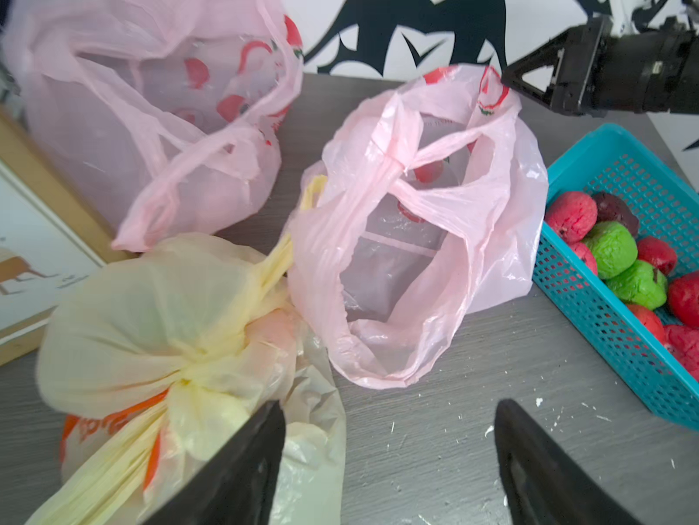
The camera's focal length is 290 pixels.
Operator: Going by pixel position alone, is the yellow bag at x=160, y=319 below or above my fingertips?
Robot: above
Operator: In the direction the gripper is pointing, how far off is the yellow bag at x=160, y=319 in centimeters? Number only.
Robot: 9.1
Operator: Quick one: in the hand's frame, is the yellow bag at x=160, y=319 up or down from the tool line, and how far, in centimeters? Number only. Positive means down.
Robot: 3.3
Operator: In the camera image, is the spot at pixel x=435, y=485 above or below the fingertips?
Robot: below
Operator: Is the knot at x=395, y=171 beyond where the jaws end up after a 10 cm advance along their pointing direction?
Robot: yes
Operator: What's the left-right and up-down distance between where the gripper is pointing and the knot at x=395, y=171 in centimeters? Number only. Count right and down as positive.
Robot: [1.0, -4.1]
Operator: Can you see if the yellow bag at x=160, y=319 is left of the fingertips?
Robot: yes
